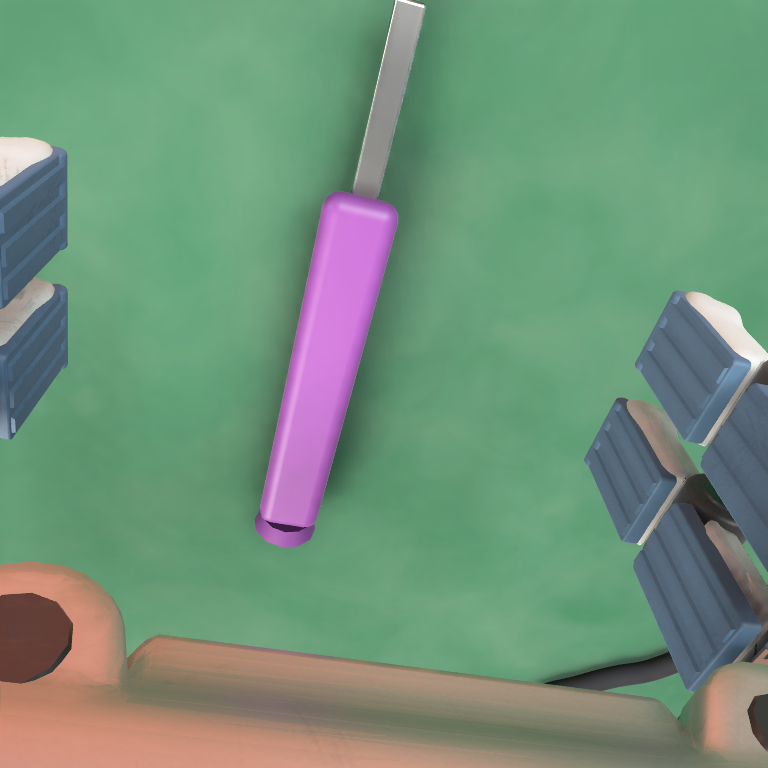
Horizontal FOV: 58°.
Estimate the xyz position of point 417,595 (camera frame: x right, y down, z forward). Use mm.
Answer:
(15, 97, 319)

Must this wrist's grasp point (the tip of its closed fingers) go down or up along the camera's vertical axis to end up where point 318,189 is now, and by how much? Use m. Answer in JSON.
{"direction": "up", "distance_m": 0.047}

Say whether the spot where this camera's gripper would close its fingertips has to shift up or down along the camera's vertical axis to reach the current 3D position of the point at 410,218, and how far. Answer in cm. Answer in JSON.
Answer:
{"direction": "up", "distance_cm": 3.9}

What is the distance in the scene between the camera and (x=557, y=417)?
263 mm

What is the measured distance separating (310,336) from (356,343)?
0.047 feet

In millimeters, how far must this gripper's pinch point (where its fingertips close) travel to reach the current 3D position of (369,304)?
63

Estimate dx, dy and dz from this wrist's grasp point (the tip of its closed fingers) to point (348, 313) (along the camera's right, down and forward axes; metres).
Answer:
(-0.006, -0.009, 0.062)

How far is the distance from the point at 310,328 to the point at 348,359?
0.052 ft

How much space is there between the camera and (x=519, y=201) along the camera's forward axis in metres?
0.215

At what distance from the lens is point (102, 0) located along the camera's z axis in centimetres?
18.2

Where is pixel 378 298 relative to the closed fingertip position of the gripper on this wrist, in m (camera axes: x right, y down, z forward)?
(0.002, -0.016, 0.084)

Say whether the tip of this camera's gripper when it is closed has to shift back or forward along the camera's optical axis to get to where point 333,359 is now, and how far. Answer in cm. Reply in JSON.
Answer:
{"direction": "forward", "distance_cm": 7.1}

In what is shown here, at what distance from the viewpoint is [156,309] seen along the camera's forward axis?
23.3 cm

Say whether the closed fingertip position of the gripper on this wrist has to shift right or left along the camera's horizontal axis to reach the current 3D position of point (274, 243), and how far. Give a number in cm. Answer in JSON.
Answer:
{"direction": "left", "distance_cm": 3.0}

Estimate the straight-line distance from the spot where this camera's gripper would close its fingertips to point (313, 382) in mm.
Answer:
79

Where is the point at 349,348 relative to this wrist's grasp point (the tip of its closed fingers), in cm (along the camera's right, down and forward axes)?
(-0.7, 0.1, 6.9)

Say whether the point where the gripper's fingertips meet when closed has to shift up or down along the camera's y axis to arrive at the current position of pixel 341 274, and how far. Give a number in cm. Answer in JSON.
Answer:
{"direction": "up", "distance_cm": 2.0}

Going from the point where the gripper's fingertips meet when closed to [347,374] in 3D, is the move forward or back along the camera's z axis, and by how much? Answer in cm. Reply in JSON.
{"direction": "forward", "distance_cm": 7.5}

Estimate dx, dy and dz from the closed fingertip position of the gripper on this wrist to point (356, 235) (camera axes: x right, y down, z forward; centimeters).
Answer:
(-0.4, -2.9, 4.8)

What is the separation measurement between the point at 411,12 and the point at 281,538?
0.595ft
